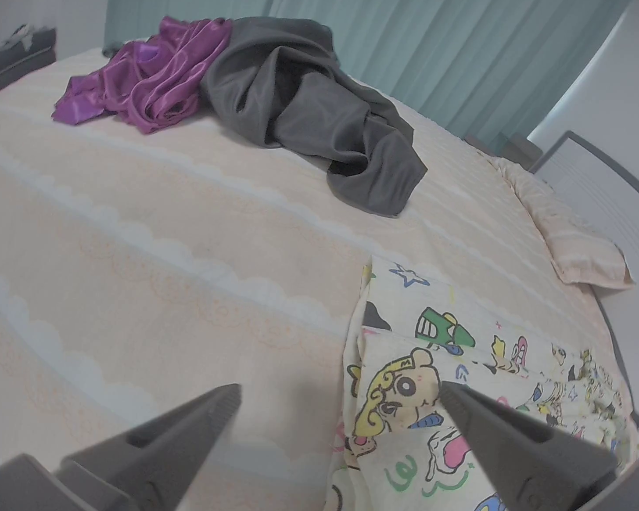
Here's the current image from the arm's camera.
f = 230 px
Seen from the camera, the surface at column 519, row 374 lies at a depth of 4 in.
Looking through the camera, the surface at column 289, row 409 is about 4 in away.
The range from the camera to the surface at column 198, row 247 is 5 in.
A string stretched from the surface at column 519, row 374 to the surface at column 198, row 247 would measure 9 in.
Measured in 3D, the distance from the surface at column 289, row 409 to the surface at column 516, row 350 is 8 in.
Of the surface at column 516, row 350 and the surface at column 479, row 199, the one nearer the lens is the surface at column 516, row 350.
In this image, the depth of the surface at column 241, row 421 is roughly 3 in.
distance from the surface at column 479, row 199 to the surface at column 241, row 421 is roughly 20 in
